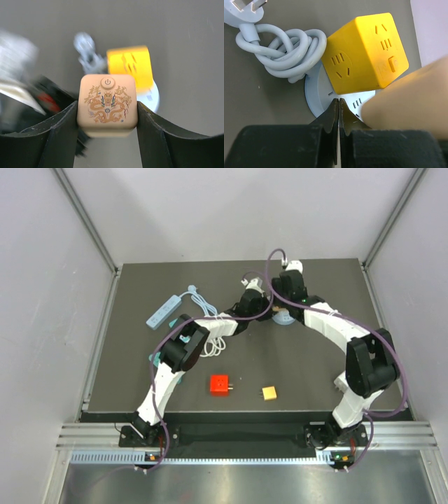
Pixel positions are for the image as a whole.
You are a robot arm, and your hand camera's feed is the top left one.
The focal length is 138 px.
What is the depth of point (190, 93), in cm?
26.8
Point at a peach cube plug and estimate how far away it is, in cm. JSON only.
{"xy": [107, 121], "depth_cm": 11.9}
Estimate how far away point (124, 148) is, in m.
0.265
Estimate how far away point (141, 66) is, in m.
0.186
